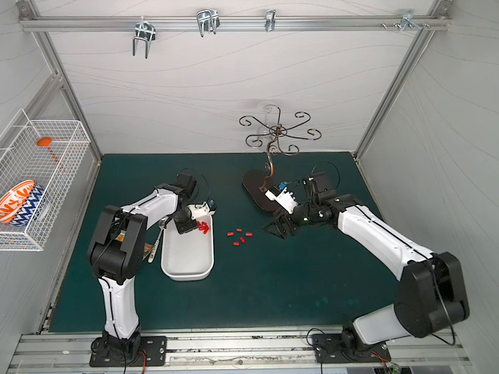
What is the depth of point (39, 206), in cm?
59.6
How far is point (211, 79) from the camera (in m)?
0.983
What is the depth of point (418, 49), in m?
0.884
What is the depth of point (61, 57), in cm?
92.0
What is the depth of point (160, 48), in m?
0.894
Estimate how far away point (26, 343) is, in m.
0.780
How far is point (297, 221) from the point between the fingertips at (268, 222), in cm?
11.6
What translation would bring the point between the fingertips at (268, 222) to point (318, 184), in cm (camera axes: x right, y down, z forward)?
9.9, -12.1, -15.8
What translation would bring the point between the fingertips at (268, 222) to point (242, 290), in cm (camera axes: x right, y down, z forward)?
-8.0, 21.9, 1.8
